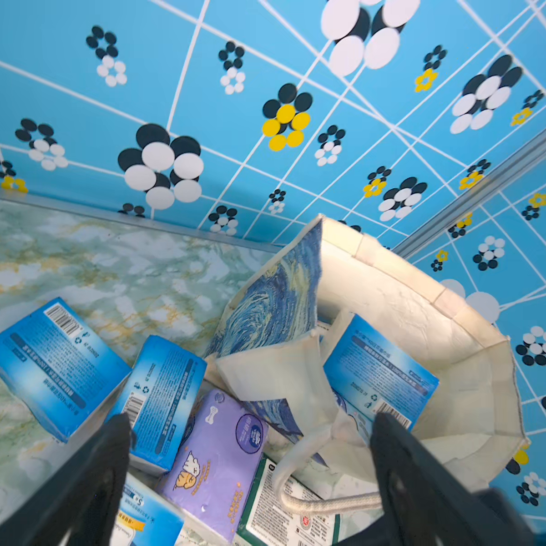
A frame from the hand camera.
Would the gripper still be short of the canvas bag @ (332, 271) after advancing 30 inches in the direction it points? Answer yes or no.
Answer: No
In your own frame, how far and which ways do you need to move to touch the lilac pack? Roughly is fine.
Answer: Left 2 inches, down 12 inches, forward 6 inches
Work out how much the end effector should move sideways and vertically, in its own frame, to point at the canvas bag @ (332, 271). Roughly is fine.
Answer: Right 5 inches, down 5 inches
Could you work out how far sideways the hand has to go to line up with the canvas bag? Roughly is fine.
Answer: Right 5 inches
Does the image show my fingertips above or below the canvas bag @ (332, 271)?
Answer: Below
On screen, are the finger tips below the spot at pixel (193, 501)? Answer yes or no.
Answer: No
